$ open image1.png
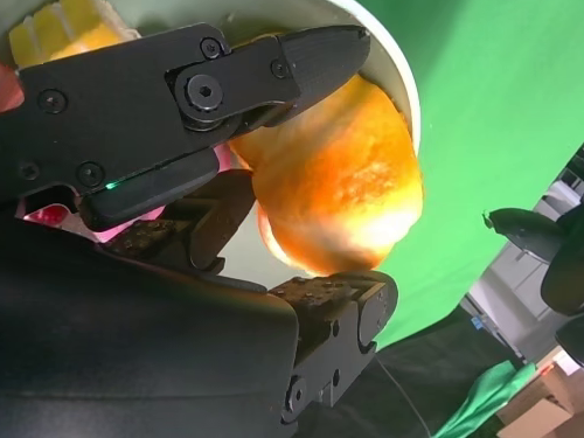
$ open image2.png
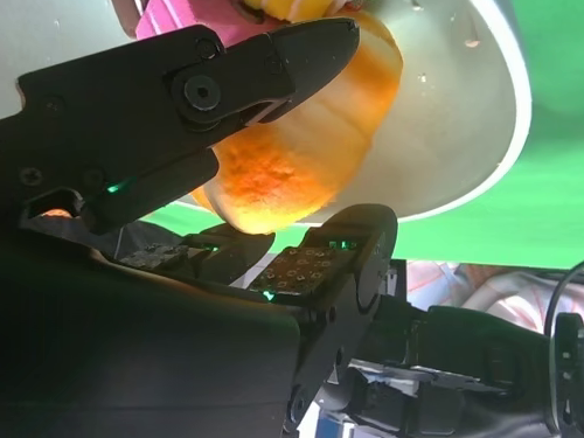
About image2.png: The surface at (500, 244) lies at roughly 486mm from the camera.
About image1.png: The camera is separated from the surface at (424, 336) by 1090mm.
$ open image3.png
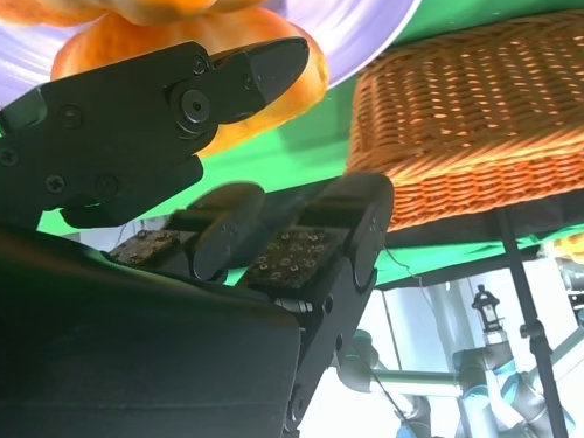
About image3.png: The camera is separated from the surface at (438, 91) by 235mm.
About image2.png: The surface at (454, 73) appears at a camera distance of 172mm.
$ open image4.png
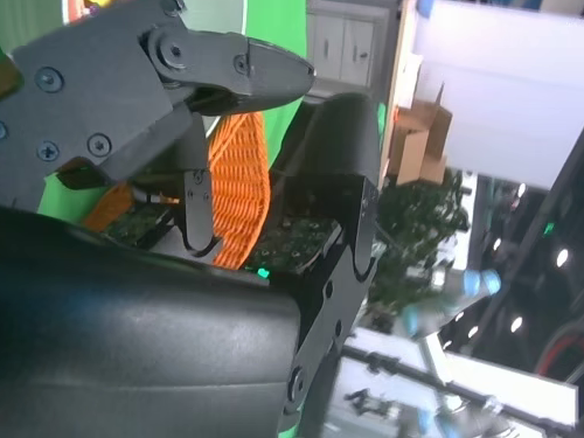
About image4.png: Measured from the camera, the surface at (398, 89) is 2115mm away.
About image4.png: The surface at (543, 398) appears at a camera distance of 1685mm.
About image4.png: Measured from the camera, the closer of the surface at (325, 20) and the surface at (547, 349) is the surface at (325, 20).
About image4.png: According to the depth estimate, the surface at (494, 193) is 5304mm from the camera.
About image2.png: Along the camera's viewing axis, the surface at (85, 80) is 72mm out.
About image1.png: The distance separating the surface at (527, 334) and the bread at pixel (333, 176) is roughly 2075mm.
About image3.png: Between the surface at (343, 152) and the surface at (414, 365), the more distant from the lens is the surface at (414, 365).
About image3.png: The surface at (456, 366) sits 1365mm from the camera.
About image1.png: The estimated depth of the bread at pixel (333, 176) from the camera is 149mm.
